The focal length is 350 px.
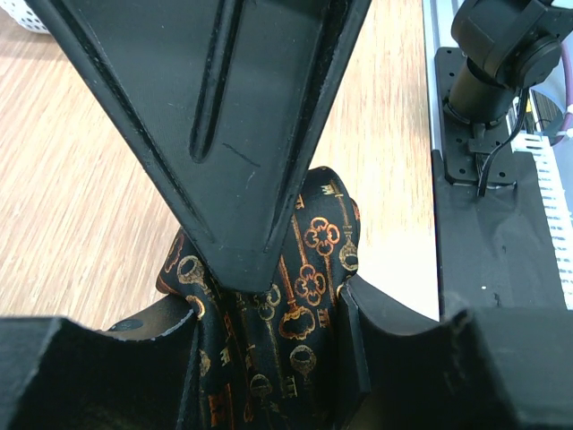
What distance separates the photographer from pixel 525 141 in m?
0.39

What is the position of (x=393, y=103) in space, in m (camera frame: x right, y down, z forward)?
(0.128, -0.136, 0.421)

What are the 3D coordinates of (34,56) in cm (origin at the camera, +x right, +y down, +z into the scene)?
(-34.9, -22.1, 48.0)

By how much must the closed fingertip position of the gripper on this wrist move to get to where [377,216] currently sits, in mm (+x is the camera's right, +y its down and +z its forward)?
(94, -19, 206)

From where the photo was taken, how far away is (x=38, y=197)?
0.38 metres

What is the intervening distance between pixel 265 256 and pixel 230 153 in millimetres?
27

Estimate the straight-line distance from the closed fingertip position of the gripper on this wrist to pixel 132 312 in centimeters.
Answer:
23.0

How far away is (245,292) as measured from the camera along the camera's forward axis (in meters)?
0.09

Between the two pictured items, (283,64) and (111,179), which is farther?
(111,179)

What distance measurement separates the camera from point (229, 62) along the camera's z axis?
0.07 metres

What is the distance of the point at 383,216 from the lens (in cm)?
35.5

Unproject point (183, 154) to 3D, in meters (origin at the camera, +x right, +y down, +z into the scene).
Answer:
(-0.023, -0.014, 0.077)

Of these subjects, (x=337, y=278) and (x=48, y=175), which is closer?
(x=337, y=278)

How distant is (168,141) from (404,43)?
0.48 m

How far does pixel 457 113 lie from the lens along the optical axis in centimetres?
38.5

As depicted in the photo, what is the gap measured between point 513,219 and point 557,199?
0.06 meters

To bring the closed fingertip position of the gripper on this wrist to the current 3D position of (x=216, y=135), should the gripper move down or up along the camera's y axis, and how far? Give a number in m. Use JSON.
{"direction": "up", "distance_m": 0.036}

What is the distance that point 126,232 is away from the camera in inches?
14.01

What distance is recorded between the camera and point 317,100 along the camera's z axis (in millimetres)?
74

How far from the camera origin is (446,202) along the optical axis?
357 millimetres

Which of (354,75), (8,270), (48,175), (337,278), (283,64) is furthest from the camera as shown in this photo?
(354,75)

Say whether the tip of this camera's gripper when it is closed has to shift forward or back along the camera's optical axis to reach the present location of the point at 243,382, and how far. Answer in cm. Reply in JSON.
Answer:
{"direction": "back", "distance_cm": 4.9}

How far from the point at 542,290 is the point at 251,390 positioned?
1.046ft

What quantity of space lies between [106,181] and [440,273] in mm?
359

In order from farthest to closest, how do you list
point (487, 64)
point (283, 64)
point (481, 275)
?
point (481, 275), point (487, 64), point (283, 64)

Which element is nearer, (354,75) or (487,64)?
(487,64)

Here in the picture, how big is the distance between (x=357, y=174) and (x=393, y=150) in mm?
52
